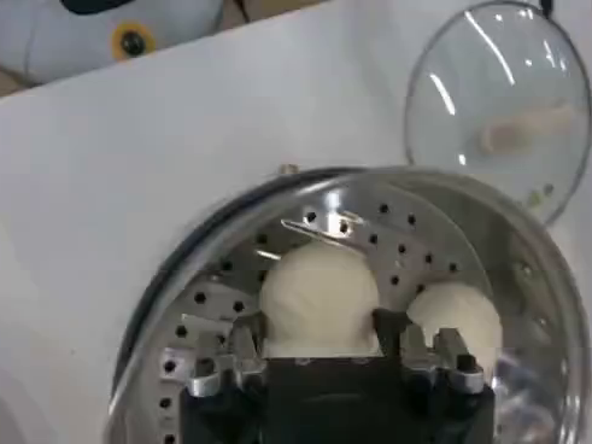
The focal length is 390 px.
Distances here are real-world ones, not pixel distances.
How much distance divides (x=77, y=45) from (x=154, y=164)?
1.864 feet

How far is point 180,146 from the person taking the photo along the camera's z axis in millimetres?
375

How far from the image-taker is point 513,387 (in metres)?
0.292

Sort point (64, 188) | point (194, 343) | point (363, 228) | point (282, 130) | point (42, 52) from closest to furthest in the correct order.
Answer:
point (194, 343), point (363, 228), point (64, 188), point (282, 130), point (42, 52)

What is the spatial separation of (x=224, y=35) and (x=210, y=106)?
7.1 cm

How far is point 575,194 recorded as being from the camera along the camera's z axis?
0.520 meters

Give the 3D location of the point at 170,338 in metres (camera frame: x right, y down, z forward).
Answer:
(-0.075, 0.070, 0.235)

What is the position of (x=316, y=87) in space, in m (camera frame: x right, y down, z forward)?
(0.022, -0.140, 0.412)

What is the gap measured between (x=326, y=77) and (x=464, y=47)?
0.594ft

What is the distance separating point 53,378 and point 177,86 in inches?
11.37

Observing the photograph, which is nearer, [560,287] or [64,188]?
[560,287]

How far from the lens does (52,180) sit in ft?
1.126

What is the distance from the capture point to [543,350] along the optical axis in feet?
0.884

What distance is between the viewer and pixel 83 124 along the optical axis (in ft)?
1.144

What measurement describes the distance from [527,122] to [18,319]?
0.533m

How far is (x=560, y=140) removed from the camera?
0.499 m

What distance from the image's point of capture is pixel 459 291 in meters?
0.273

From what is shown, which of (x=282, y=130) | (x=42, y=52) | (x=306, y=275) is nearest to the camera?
(x=306, y=275)

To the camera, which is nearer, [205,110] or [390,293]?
[390,293]

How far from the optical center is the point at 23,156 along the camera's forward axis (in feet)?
1.101

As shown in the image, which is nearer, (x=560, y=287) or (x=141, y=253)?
(x=560, y=287)

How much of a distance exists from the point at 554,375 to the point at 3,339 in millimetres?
437

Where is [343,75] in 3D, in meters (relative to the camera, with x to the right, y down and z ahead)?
(0.050, -0.156, 0.420)
